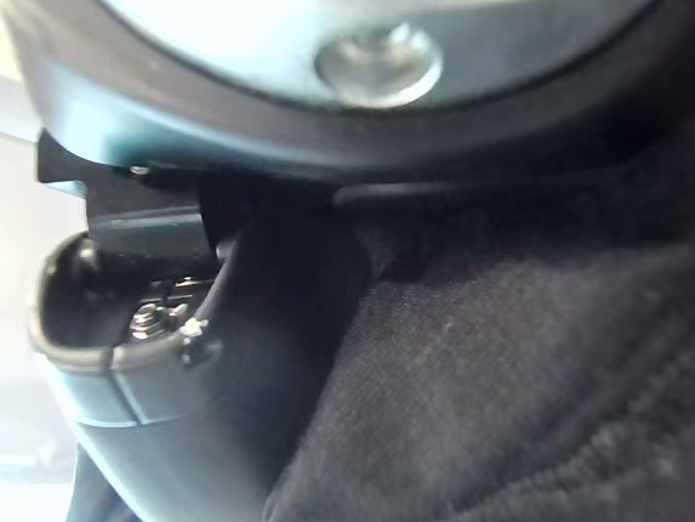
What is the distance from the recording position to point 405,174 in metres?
0.07

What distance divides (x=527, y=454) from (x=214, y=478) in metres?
0.06

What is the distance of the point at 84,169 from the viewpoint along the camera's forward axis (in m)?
0.08

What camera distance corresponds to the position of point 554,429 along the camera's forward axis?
60 millimetres

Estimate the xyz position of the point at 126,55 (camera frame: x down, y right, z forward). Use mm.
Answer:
(-32, -34, 57)

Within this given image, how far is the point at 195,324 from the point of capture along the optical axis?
65 millimetres

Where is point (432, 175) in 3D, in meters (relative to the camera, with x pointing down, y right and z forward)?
(-0.015, 0.015, 0.063)

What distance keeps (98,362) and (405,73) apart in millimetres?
71

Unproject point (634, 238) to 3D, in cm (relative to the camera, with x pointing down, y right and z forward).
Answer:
(-0.4, 5.0, 6.4)

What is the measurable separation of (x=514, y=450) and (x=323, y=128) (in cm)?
6.4

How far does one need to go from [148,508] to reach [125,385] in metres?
0.04

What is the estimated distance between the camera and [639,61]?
0.06 metres

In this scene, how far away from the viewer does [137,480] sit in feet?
0.25

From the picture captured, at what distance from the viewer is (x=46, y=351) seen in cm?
6.8

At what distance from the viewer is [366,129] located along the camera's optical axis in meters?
0.06

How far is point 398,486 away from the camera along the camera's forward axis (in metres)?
0.07

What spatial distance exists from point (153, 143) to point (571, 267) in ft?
0.26

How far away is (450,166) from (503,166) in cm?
1.4
